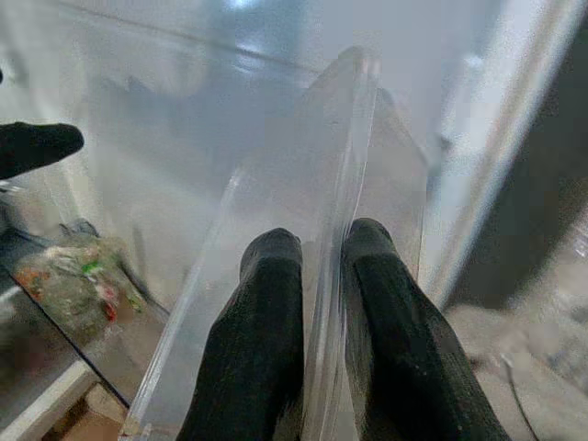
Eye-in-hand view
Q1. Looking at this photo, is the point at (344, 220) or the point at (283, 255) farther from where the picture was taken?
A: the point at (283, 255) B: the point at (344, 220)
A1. B

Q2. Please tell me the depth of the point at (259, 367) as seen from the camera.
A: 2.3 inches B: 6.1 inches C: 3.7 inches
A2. A

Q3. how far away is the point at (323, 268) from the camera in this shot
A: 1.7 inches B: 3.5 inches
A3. B

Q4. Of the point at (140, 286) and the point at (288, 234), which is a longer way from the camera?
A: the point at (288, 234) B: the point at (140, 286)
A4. B

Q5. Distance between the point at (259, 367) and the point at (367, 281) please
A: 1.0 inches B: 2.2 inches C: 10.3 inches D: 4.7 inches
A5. A

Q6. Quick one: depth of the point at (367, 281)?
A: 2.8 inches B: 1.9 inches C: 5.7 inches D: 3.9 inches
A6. A

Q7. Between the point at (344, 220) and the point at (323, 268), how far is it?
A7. 0.6 inches

